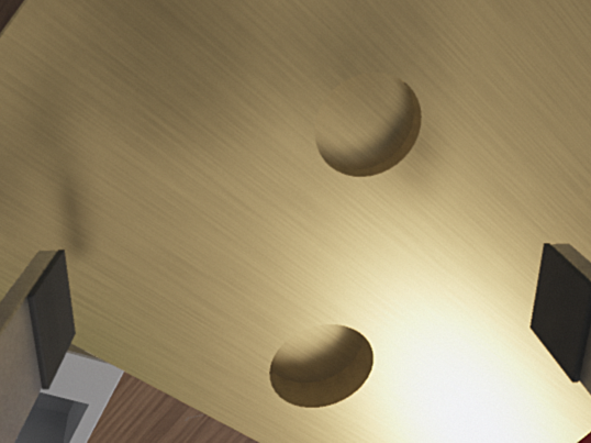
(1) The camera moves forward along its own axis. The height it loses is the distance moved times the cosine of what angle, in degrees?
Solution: 32
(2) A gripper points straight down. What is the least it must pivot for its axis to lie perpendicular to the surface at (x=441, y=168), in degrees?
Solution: 0
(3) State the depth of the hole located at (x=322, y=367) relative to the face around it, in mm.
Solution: 10
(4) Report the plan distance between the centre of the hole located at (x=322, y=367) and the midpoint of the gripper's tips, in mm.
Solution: 45
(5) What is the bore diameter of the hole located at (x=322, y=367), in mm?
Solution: 30
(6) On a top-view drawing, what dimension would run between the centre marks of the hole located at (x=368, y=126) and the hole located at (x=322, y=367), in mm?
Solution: 71
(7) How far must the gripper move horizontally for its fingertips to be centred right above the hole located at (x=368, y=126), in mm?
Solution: 34
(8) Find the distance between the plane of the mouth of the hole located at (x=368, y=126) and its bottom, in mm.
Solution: 4
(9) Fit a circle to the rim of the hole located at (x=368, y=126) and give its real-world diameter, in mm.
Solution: 25
